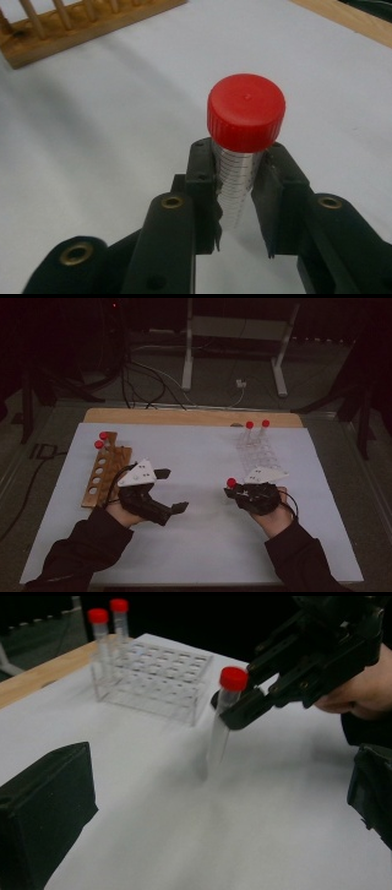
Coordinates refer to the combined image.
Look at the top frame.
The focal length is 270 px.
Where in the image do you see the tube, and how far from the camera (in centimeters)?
(235, 184), 8.7 centimeters

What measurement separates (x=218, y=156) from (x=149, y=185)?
14.4cm

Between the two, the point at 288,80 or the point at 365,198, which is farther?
the point at 288,80

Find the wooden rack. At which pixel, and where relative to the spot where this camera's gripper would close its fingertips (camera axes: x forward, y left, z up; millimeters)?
(72, 24), offset (214, 162, 155)

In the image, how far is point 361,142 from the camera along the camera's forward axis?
0.23 m

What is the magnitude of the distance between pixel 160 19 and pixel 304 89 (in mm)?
213

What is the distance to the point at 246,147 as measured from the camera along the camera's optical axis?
0.07 m

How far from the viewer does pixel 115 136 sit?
0.802ft

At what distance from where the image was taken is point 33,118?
26.0cm

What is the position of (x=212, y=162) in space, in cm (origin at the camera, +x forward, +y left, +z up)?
(8.8, -0.6, -0.5)

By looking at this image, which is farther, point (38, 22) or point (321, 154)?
point (38, 22)

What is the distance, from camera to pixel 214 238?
0.270 ft

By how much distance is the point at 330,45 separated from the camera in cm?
31.5

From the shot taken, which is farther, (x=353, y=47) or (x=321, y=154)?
(x=353, y=47)

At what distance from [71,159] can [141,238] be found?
19.6cm

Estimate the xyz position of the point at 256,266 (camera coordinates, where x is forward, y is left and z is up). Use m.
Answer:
(0.176, -0.041, -0.080)

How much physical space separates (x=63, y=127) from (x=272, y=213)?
23.0cm

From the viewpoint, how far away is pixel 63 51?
1.054ft

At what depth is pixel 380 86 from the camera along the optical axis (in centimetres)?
27.2
